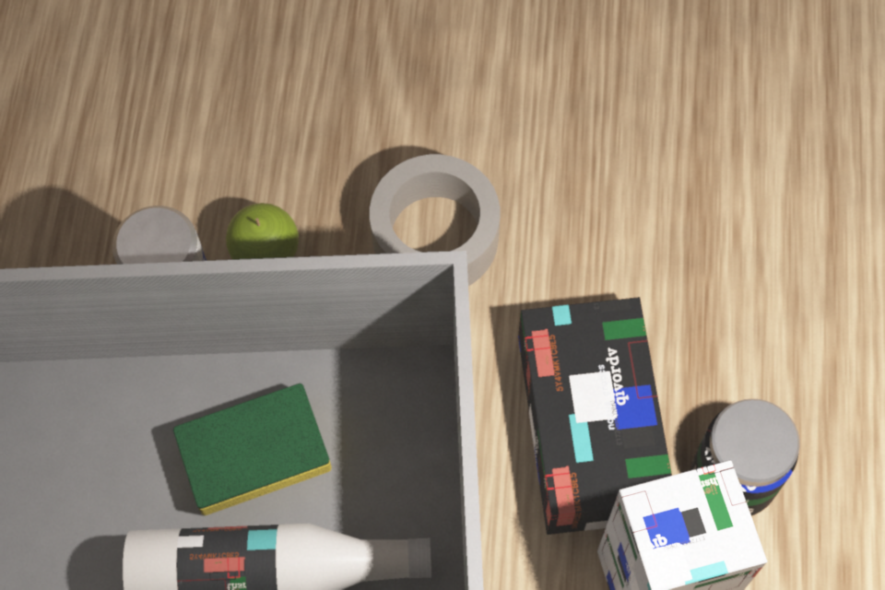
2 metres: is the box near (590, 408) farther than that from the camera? no
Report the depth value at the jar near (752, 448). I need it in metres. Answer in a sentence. The range from the camera to the jar near (752, 448) is 1.16 metres.
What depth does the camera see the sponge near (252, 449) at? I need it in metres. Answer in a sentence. From the viewpoint of this photo, the sponge near (252, 449) is 1.23 metres away.
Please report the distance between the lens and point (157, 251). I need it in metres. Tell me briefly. The depth of point (157, 251) is 1.20 metres.
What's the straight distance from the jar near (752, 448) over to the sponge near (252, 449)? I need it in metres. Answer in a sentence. Taking depth into account, the jar near (752, 448) and the sponge near (252, 449) are 0.39 metres apart.
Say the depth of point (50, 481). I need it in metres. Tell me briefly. Point (50, 481) appears at a camera distance of 1.25 metres.
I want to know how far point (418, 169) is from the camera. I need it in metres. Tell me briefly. The image puts point (418, 169) at a depth of 1.31 metres.
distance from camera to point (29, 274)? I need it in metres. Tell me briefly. The camera's distance to point (29, 274) comes out to 1.14 metres.
